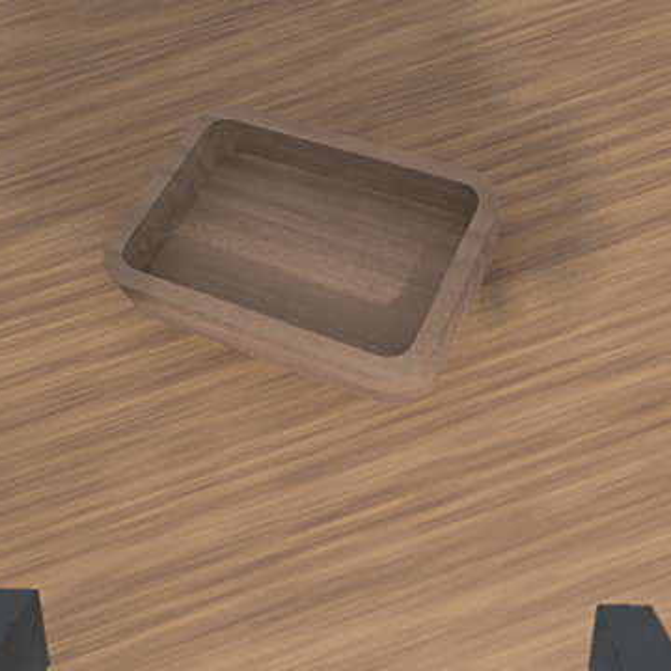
Is the point at (166,567) leftward or rightward of the gripper? Answer: left
How far should I advance the hand so its fingertips are level with the point at (166,567) (m)? Number only. Answer: 0.066
How far in front of the tool tip does the point at (353,550) sit along the gripper's axis, ignoring sideways offset (m)? Number only. Answer: 0.065
Determine whether the gripper is lined up with the point at (353,550) to a tolerance of 0.015 metres. True or false? Answer: false
Report the depth value at the point at (450,496). (Unit: m) Number only. Answer: 0.179
left shift needed to align gripper with the point at (450,496)? True or false? Answer: false
